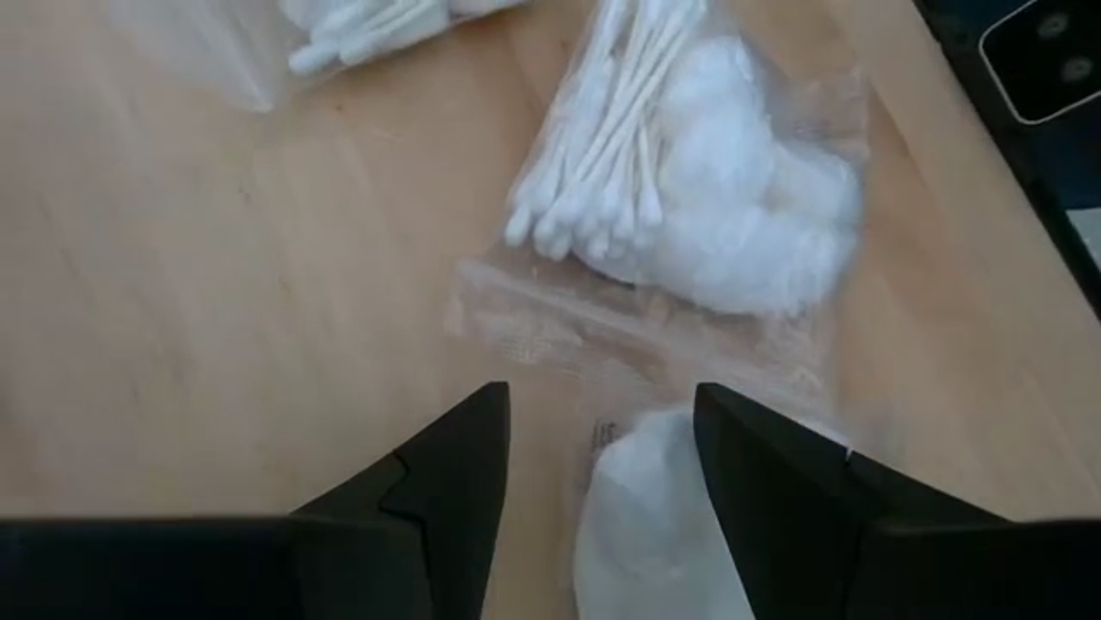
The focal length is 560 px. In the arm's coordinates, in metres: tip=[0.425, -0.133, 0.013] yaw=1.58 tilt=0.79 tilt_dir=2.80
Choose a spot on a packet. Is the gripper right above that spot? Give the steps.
Packet: pixel (663, 517)
Going straight down, the gripper lands at: (577, 427)
Error right in the picture ≈ 0.010 m
Error up in the picture ≈ -0.019 m
Picture right, in the arm's axes = (cos(yaw), sin(yaw)) = (cos(1.58), sin(1.58)) = (-0.009, 1.000)
Picture up, in the arm's axes = (-sin(yaw), cos(yaw)) = (-1.000, -0.009)
Move = error right · picture right + error up · picture up = 0.010 · (-0.009, 1.000) + (-0.019) · (-1.000, -0.009) = (0.019, 0.010) m
New position = tip + move = (0.425, -0.133) + (0.019, 0.010) = (0.444, -0.123) m
Distance to move = √(0.019² + 0.010²) = 0.021 m
Lined up (within 0.02 m)? 0.021 ≥ 0.02, so no
